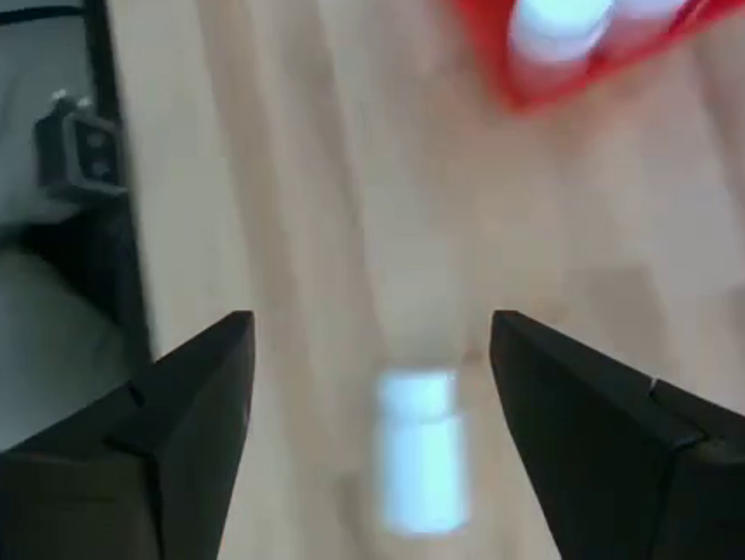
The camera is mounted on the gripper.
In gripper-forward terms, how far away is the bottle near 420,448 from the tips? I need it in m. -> 0.117 m
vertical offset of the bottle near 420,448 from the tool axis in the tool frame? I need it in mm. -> down 126 mm
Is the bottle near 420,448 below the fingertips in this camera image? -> yes
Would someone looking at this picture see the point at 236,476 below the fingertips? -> yes
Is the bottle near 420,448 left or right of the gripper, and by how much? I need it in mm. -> right 30 mm
